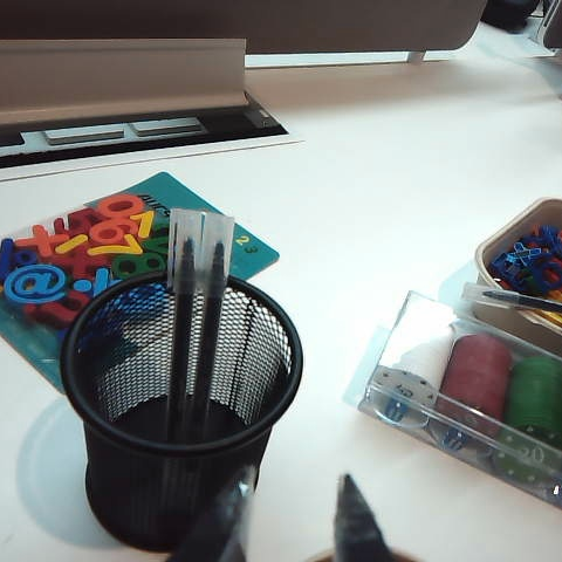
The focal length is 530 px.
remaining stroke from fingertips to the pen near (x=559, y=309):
24.2 centimeters
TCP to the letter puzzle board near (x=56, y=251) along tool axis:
24.1 centimeters
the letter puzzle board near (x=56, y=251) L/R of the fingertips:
left
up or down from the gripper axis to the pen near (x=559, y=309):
down
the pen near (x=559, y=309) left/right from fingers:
15.0 centimeters right
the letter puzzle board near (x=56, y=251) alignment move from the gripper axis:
17.7 centimeters left, 6.8 centimeters down
